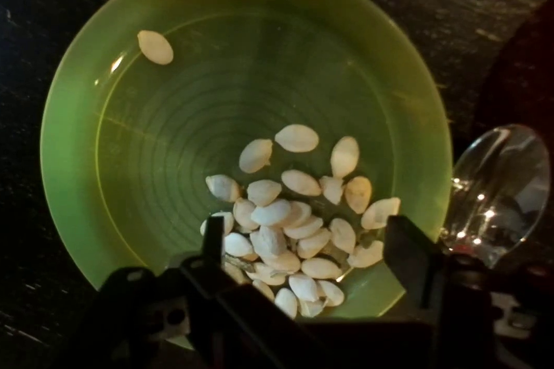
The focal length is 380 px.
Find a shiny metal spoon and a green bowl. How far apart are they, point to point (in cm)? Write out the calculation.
Shiny metal spoon: at (500, 181), depth ~ 15.4 cm
Green bowl: at (292, 61), depth ~ 17.0 cm
Offset across the image ~ 9.8 cm
Depth offset = 17.0 - 15.4 = 1.6 cm
Straight-line distance = sqrt(offset across the image**2 + depth offset**2) = sqrt(9.8**2 + 1.6**2) = 9.9 cm
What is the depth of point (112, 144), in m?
0.194
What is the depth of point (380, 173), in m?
0.178
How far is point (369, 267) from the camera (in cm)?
18.9
